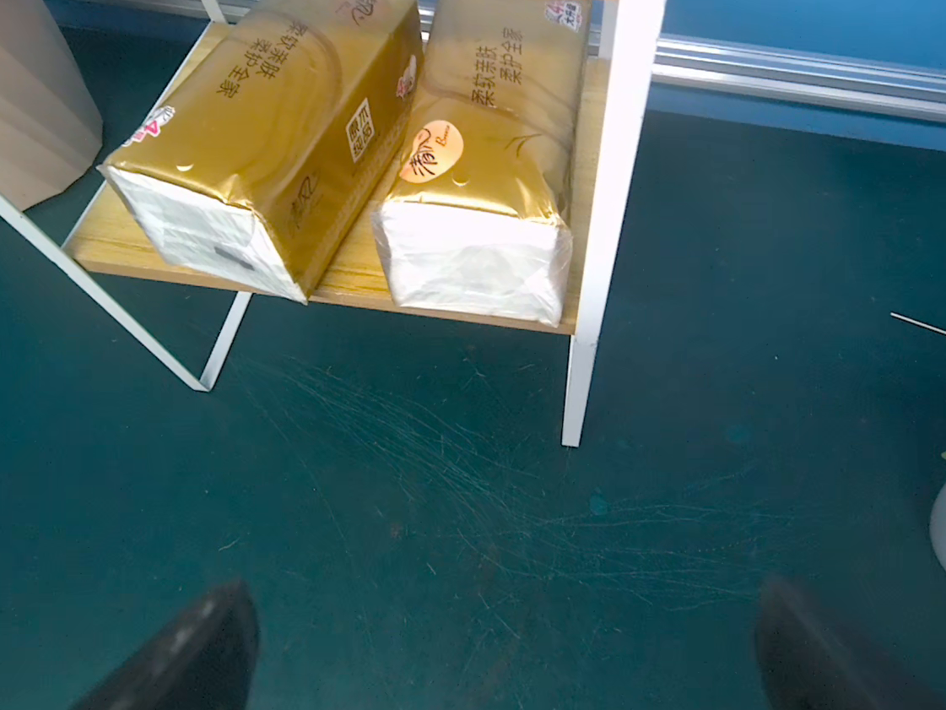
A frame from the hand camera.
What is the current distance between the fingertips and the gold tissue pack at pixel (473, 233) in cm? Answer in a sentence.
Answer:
Distance from the claw tips to the gold tissue pack at pixel (473, 233) is estimated at 16.0 cm.
